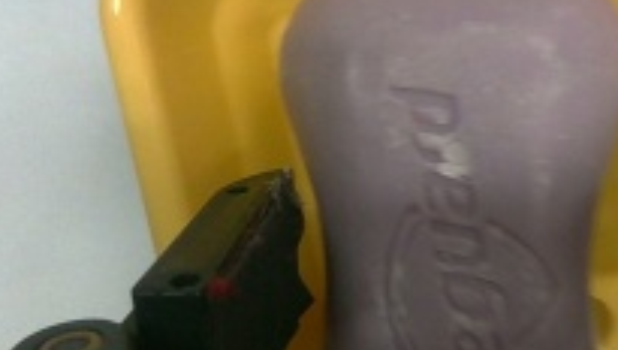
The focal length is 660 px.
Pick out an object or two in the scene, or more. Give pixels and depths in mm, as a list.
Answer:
- yellow dish (149, 19): 97 mm
- pale lilac soap bar (459, 245): 76 mm

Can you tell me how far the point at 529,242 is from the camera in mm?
74

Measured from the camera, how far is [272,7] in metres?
0.115

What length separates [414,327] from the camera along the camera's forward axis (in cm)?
7.7

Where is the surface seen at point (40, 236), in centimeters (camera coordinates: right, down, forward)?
(-5.2, 1.2, 14.0)

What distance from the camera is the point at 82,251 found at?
0.138m

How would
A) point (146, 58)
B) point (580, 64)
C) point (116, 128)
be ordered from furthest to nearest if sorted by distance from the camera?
point (116, 128), point (146, 58), point (580, 64)

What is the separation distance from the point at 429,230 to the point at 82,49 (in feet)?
0.286

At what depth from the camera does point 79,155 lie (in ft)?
0.449

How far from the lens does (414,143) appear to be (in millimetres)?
77

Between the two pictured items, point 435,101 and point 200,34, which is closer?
point 435,101

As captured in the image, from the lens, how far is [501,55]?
2.95 inches

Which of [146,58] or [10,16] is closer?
[146,58]

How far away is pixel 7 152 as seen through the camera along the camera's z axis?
14.0 centimetres

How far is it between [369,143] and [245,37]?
4.5 centimetres

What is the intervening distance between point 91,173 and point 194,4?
0.047m

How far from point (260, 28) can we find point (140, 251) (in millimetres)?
51

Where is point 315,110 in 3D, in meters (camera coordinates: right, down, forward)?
(0.001, -0.008, 0.081)
